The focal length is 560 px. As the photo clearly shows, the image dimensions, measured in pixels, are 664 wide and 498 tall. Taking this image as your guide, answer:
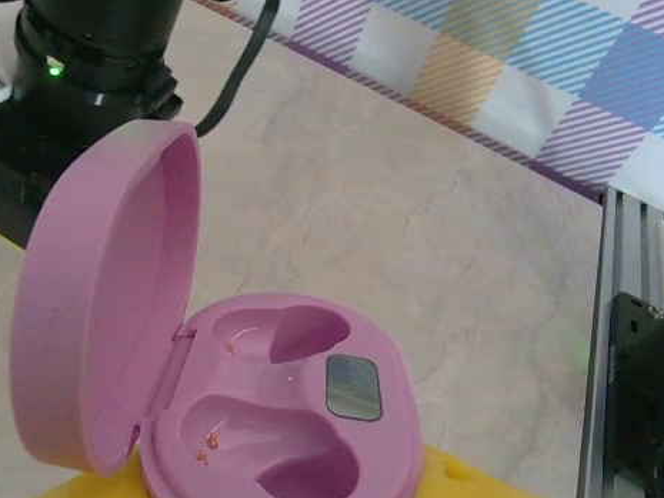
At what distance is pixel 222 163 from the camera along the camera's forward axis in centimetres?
49.6

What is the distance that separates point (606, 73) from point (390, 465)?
2.244 feet

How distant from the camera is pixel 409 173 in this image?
0.58 meters

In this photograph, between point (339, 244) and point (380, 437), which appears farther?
point (339, 244)

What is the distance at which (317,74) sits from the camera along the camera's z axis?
0.68 m

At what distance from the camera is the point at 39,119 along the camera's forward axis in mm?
231

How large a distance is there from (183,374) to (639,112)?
70.2cm

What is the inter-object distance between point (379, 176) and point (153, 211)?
1.566ft

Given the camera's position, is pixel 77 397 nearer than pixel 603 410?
Yes

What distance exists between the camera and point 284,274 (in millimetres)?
421

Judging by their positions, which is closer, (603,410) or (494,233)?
(603,410)

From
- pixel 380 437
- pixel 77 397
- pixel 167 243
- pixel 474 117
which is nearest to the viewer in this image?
pixel 77 397

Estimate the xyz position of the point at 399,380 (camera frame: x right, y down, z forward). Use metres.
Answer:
(0.011, 0.021, 0.090)

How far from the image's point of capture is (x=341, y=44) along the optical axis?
74.2 cm

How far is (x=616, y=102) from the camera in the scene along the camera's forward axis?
2.170ft

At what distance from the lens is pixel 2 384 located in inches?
11.34

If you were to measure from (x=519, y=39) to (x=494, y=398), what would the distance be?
44.2 centimetres

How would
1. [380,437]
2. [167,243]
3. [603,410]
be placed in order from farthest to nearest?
[603,410]
[167,243]
[380,437]

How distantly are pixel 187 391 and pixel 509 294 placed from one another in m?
0.45

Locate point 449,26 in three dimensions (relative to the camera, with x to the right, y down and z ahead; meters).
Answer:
(0.136, -0.261, 0.684)

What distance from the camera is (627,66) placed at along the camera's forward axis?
63.9 cm

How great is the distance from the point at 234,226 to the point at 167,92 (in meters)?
0.20

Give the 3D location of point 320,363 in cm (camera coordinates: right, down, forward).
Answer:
(-0.2, 1.8, 9.0)
